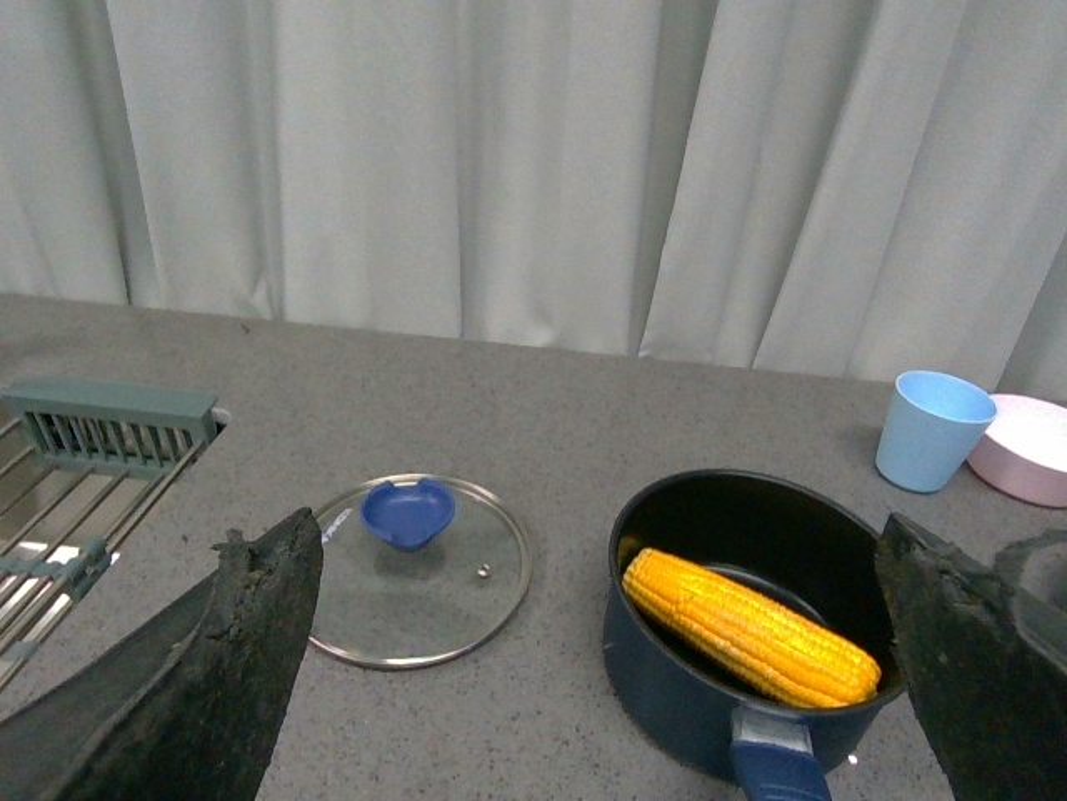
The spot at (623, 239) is 134 mm above the table.
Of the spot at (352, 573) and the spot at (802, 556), the spot at (352, 573) is lower.
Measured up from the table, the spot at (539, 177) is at 185 mm.
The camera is 349 mm above the table.
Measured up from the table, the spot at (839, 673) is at 71 mm.
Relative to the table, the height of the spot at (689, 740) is 28 mm.
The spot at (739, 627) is 65 mm above the table.
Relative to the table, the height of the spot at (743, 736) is 73 mm.
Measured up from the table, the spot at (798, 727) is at 75 mm.
